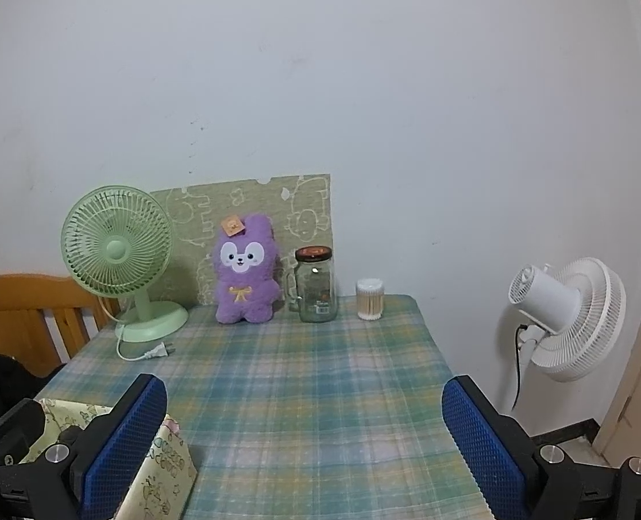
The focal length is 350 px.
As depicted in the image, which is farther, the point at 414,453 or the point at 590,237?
the point at 590,237

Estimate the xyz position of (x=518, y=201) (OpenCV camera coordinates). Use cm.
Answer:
(48.6, -14.9, 76.3)

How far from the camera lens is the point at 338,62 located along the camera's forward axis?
2.198 ft

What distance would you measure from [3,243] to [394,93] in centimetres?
115.2

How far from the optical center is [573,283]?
660 millimetres

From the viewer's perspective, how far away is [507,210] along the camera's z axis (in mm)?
769

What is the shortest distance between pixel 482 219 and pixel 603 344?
403 millimetres

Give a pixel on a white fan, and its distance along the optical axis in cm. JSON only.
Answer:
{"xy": [564, 316], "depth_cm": 62.2}

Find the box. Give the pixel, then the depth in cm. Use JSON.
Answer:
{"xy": [150, 504], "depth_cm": 22.6}

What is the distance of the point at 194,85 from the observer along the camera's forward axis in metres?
0.674

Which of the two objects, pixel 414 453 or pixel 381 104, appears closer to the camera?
pixel 414 453

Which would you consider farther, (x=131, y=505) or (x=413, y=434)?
(x=413, y=434)

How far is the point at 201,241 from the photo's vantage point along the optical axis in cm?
77.9

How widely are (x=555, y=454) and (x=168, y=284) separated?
85.9cm

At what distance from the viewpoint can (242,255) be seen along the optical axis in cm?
70.9

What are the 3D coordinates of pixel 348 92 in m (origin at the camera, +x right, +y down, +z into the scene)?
(0.062, -0.355, 0.691)

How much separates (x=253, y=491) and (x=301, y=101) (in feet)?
2.282

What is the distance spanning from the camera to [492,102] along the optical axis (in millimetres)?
695

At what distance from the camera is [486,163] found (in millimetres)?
737
